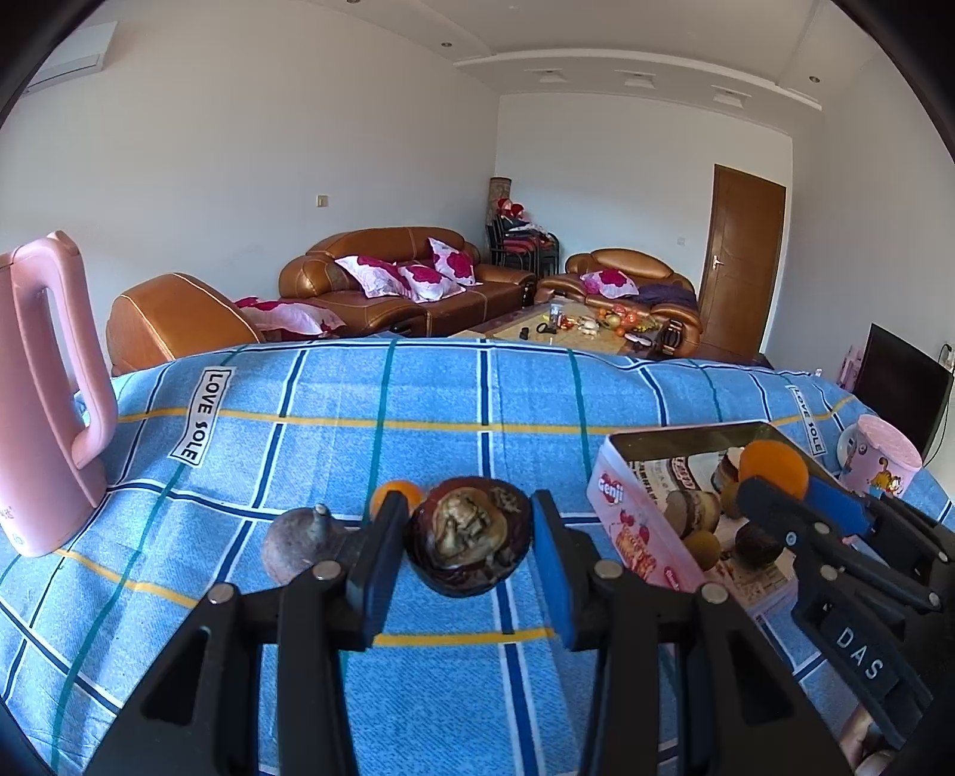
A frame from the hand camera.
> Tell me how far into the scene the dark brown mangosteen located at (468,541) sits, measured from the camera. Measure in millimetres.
99 millimetres.
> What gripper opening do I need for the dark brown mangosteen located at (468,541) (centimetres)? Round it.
4 centimetres.
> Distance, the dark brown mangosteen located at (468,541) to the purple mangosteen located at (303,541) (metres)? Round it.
0.09 metres.
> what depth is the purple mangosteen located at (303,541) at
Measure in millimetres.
143 millimetres.
